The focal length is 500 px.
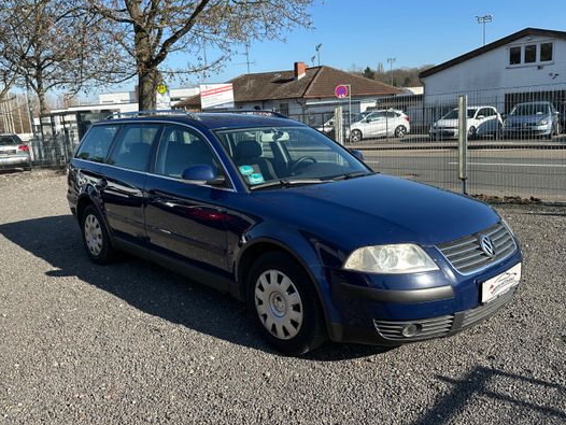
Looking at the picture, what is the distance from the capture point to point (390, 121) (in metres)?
10.1

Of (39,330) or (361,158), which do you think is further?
(361,158)

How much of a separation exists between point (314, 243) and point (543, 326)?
1996 mm

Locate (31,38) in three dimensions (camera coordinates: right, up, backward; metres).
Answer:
(-8.92, 6.19, -17.66)

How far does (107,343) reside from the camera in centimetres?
380

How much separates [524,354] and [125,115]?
4.60m

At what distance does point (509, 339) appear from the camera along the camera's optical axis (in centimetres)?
364

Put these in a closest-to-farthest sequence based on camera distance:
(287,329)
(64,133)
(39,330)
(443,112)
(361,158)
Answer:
(287,329), (39,330), (361,158), (443,112), (64,133)

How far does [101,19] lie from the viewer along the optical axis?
1381cm

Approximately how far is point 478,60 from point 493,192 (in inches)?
982

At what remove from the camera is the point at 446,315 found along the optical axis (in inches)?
120

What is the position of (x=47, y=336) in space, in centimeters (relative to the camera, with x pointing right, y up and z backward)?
(-184, -97, -396)

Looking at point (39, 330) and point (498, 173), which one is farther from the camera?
point (498, 173)

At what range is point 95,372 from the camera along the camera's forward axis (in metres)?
3.38

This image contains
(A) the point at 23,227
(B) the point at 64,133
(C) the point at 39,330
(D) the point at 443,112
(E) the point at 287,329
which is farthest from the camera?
(B) the point at 64,133

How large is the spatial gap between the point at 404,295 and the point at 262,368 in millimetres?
1085

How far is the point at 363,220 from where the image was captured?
324 cm

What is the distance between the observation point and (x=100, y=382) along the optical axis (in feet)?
10.7

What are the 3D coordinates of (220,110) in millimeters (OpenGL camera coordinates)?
(-672, 1093, -5349)

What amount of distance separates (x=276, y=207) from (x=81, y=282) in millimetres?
2762

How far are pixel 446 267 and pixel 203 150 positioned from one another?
2.18 metres

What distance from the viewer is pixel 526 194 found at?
8.87 metres

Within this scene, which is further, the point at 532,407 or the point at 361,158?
the point at 361,158
